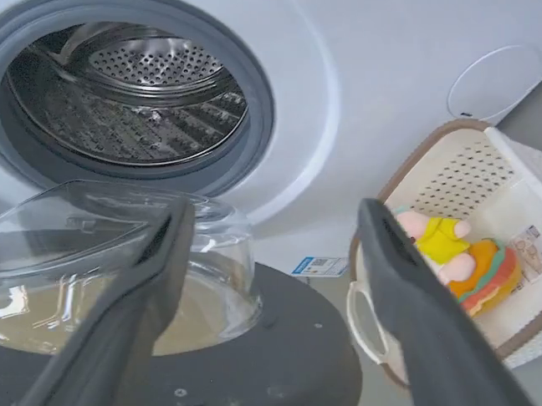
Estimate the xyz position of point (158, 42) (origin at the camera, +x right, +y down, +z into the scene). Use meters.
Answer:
(-0.220, -0.314, 0.782)

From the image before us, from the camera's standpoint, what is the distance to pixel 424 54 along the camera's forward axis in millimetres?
426

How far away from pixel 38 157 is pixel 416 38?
47.0 cm

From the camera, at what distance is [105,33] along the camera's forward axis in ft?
2.402

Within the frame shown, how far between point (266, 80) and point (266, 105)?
0.033 meters

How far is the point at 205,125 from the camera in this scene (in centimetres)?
83.2

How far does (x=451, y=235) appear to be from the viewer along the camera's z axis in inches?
20.11

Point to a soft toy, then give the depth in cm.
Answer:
[462, 257], 49.8 cm

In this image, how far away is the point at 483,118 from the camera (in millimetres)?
515

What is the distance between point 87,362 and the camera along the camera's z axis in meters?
0.068

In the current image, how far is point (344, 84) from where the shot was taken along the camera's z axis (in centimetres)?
44.6

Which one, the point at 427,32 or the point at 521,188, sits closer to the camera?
the point at 427,32

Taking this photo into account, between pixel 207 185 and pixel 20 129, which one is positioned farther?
pixel 207 185

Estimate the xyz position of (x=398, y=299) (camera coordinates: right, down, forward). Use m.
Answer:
(0.026, 0.020, 0.085)

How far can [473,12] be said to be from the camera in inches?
15.44

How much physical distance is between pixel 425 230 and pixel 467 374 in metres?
0.486

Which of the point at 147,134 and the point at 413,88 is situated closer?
the point at 413,88

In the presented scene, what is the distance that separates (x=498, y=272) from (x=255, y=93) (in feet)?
1.167
